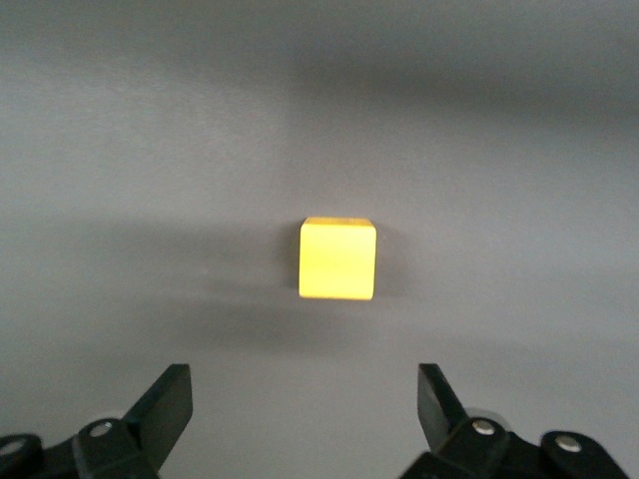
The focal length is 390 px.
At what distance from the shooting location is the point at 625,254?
0.988 feet

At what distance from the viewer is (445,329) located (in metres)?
0.314

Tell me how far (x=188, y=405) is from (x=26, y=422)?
0.972 feet

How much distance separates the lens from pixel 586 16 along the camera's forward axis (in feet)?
0.902

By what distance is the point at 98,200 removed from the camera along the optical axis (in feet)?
0.996

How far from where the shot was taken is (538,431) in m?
0.327

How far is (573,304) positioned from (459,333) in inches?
3.69

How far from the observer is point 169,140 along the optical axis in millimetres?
295

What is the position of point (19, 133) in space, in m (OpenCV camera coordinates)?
(-0.235, -0.084, 0.297)

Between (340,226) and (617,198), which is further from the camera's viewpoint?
(617,198)

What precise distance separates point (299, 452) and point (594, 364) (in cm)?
26.0

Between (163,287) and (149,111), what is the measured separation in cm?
13.9

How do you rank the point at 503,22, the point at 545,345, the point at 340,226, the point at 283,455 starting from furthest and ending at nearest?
the point at 283,455 > the point at 545,345 > the point at 503,22 > the point at 340,226

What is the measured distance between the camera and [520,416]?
1.067ft

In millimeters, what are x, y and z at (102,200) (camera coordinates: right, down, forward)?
(-174, -32, 303)

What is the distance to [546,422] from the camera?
326 mm

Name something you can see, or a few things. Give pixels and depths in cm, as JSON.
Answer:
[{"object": "block", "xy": [337, 258], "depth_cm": 25.7}]

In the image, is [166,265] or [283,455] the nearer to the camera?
[166,265]
